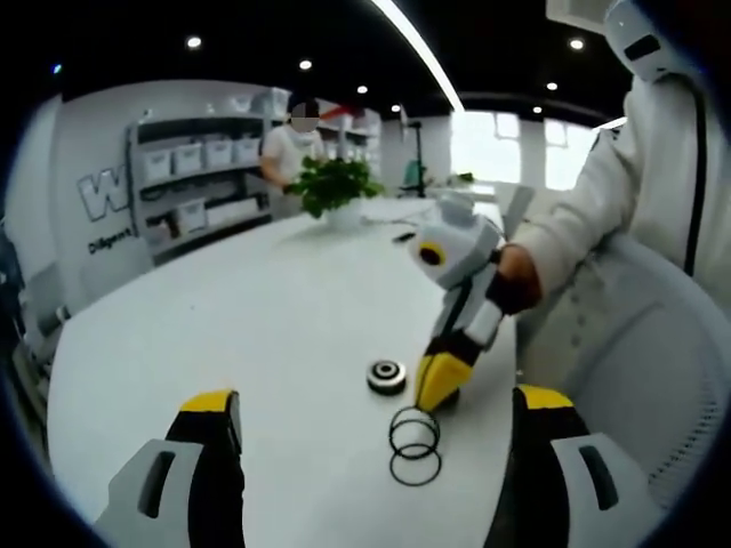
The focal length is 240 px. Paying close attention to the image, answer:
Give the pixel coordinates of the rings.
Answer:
(414,449)

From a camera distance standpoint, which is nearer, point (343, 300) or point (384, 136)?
point (343, 300)

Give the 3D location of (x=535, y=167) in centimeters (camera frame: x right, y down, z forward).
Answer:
(343.7, -239.5, 390.2)

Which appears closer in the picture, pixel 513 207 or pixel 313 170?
pixel 313 170

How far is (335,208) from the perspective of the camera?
0.856m

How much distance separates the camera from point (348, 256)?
2.153 feet

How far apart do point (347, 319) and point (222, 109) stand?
2583 millimetres

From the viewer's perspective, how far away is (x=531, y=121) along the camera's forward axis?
11.615 ft

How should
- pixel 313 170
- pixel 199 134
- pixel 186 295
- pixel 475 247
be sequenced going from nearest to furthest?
1. pixel 475 247
2. pixel 186 295
3. pixel 313 170
4. pixel 199 134

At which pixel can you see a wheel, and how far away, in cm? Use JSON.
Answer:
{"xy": [387, 375], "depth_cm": 24.2}

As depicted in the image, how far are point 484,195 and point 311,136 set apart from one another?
8.318 ft

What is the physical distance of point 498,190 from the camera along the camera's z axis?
445.5 centimetres

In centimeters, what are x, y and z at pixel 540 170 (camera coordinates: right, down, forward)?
(355.7, -232.2, 386.2)

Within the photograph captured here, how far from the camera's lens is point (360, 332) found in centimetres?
34.5

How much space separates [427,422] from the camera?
0.662ft

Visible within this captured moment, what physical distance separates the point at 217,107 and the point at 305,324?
2589mm

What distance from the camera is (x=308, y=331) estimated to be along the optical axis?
35.1 cm

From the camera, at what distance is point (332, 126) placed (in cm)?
304.2

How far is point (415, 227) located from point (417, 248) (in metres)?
0.734
